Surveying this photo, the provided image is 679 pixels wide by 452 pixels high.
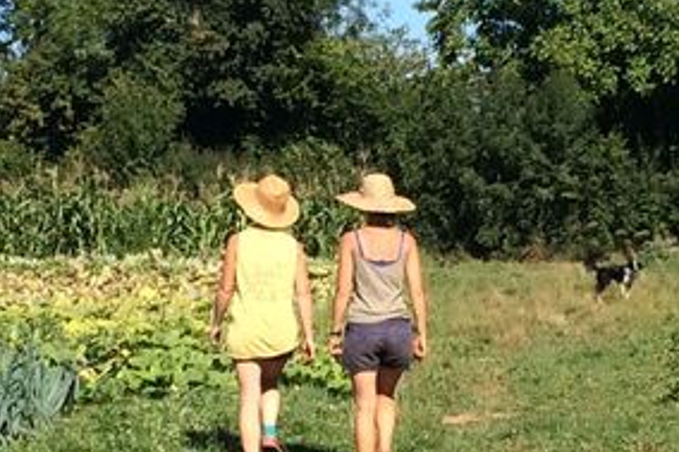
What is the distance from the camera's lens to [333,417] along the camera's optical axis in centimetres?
1144

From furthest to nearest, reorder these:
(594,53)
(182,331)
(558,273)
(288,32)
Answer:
(288,32), (594,53), (558,273), (182,331)

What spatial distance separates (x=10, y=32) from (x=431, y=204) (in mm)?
30437

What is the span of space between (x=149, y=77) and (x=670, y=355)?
3468 cm

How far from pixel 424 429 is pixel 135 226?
17.8m

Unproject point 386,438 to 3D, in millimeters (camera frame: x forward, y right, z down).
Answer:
(9074, 277, 1254)

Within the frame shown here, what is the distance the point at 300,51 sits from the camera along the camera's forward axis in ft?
151

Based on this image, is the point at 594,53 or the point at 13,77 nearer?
the point at 594,53

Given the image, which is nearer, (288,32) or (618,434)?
(618,434)

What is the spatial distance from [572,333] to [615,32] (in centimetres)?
2290

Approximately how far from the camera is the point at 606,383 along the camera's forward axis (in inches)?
516

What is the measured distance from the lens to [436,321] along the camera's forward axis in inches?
704

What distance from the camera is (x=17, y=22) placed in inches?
2093

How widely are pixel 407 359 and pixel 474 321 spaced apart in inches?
345

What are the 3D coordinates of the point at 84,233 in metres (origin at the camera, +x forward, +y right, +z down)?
(28.23, -4.70, 0.13)

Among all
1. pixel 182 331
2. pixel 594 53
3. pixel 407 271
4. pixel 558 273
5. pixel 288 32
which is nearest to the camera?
pixel 407 271

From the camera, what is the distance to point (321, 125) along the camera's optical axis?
1849 inches

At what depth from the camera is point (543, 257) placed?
1118 inches

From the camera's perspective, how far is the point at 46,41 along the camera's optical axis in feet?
164

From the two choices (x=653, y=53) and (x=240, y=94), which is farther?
(x=240, y=94)

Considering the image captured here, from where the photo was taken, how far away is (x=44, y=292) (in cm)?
1928

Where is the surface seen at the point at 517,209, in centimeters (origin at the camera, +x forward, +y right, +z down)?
(2865, 336, -32)

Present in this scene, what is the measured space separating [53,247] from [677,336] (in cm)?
1616
